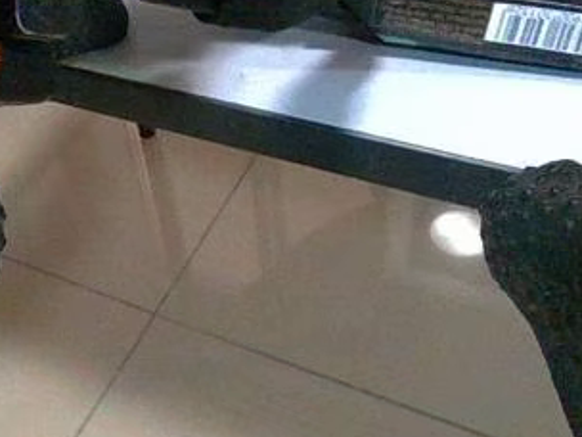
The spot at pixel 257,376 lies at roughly ninety-two centimetres from the camera.
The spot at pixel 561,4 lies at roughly nineteen centimetres from the camera.
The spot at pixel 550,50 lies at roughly twenty centimetres from the camera.
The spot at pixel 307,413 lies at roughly eighty-nine centimetres from the camera.
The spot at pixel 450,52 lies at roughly twenty centimetres from the camera.
